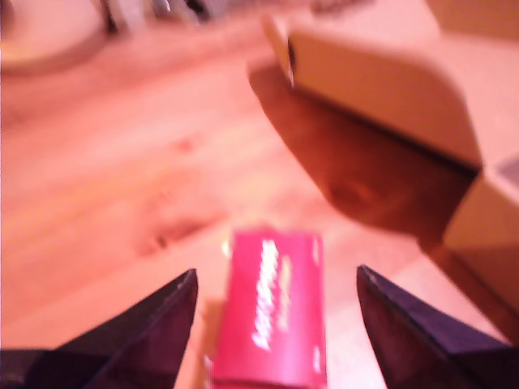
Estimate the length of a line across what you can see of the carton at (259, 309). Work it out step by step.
True size ≈ 3.7 cm
Endpoints: (224, 309), (321, 309)
Apparent size = 321 - 224 = 97 px
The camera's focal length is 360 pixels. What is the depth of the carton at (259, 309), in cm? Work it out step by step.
Distance = focal length · true size / apparent size = 360 · 3.7 / 97 = 13.7 cm
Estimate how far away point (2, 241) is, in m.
0.239
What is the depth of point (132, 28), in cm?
42.3
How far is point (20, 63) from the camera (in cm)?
37.2
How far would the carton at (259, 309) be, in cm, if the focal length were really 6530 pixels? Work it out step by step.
Distance = focal length · true size / apparent size = 6530 · 3.7 / 97 = 249.1 cm
